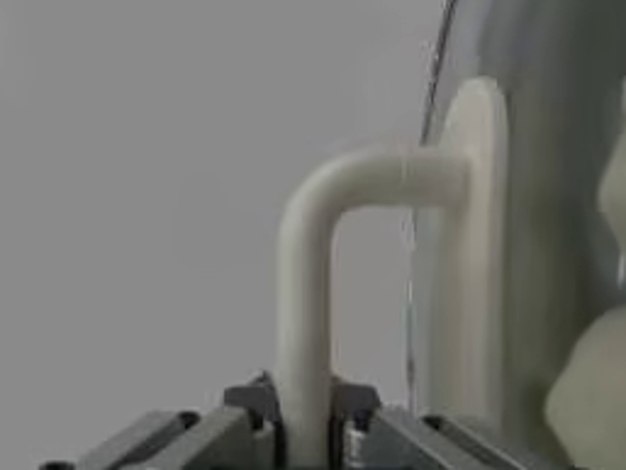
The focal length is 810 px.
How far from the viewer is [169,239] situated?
0.522 meters

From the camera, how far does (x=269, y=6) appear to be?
548mm

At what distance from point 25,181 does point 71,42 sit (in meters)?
0.099

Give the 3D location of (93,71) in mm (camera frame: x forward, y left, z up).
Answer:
(528, 147, 109)

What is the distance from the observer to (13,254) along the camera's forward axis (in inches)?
20.44

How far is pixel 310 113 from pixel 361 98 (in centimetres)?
3.7

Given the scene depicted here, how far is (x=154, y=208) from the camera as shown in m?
0.523

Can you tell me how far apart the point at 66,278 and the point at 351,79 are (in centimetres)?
23.3

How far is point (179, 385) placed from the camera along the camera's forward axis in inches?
20.44

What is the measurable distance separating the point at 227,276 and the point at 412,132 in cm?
16.0

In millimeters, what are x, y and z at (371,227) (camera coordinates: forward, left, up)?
(559, -40, 5)

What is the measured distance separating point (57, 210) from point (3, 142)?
0.193 ft

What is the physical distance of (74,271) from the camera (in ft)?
1.709

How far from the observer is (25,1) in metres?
0.529

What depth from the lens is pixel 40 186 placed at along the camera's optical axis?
52.3 centimetres

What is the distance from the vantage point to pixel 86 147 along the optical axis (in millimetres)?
526

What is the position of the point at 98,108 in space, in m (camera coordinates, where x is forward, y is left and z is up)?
(0.527, 0.143, 0.085)
